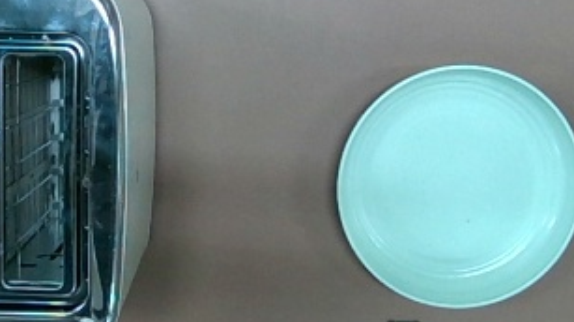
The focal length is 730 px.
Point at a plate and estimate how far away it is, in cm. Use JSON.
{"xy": [462, 167], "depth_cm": 59.1}
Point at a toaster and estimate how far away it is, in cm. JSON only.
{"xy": [51, 36], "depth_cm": 41.1}
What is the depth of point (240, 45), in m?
0.593
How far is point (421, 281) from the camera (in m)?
0.594
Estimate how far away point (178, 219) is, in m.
0.605
